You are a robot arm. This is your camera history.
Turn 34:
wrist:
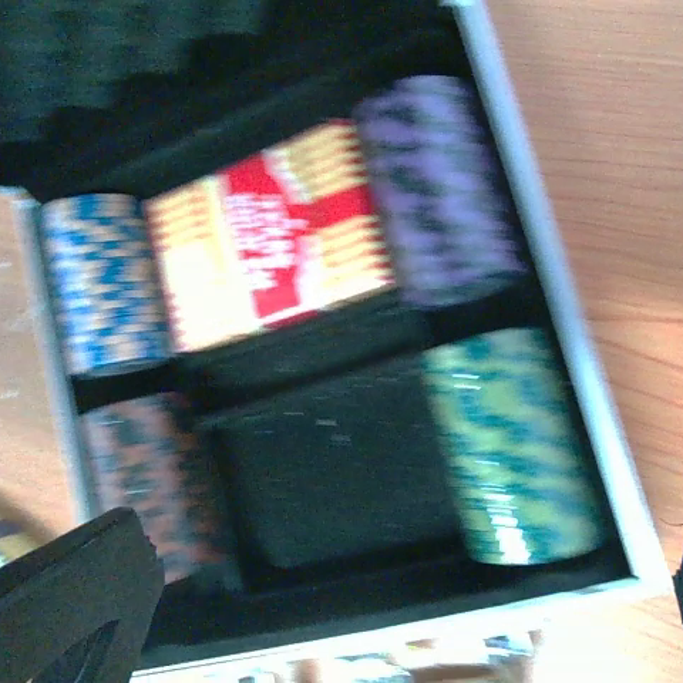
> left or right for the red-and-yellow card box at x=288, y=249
left
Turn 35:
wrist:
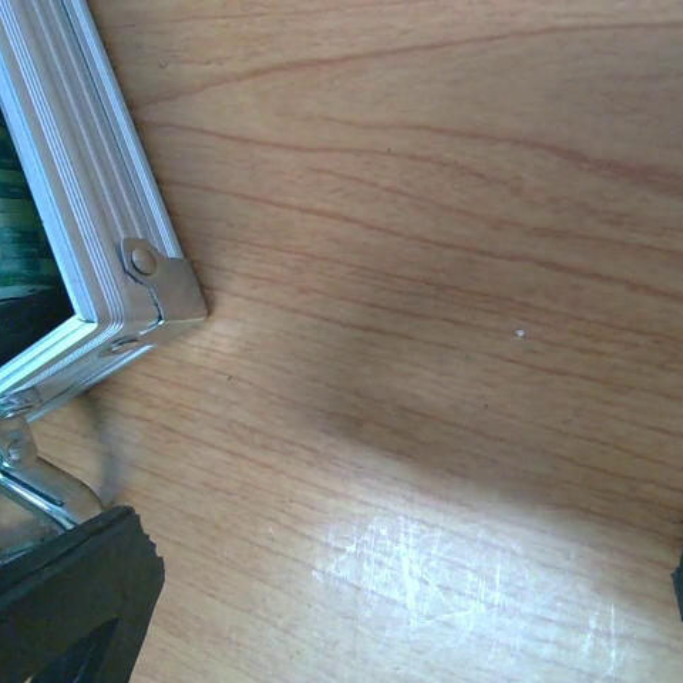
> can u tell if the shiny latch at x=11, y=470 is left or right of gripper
left
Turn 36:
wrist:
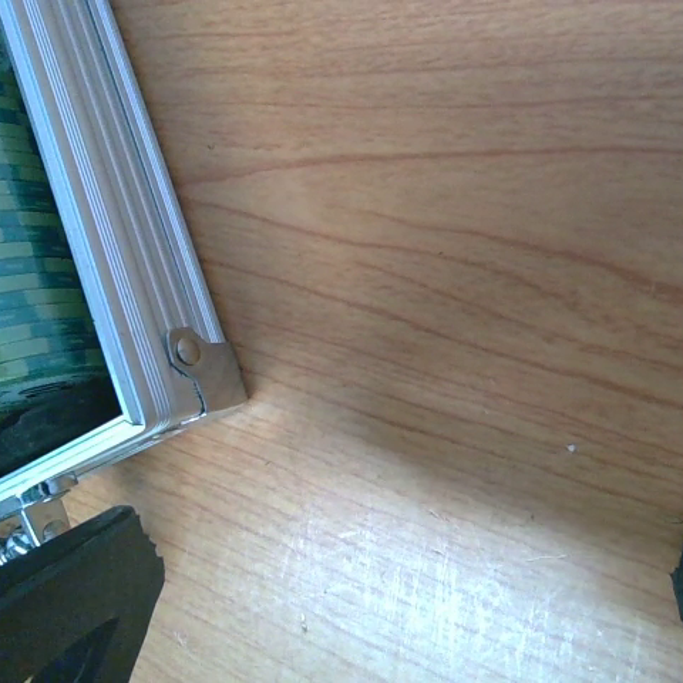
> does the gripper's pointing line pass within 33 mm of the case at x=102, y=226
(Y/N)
N
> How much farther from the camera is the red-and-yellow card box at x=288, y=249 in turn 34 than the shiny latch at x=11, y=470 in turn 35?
82 mm
